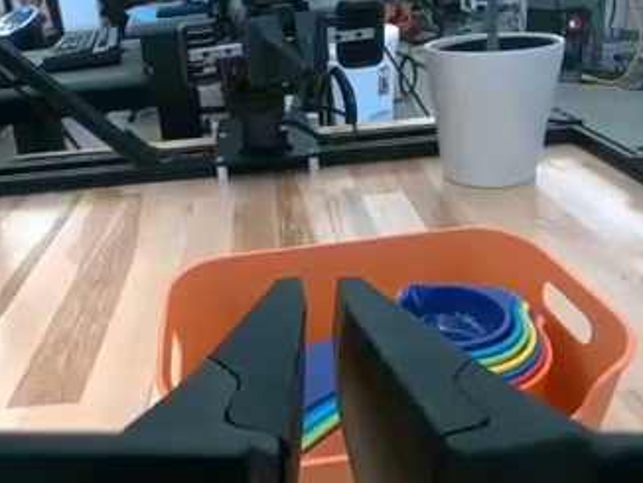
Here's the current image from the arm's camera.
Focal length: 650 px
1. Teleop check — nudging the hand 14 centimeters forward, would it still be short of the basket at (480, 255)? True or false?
true
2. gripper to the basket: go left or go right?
My answer: right.
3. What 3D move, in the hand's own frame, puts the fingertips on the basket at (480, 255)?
It's 12.0 centimeters to the right, 10.6 centimeters down and 24.6 centimeters forward in the gripper's frame.
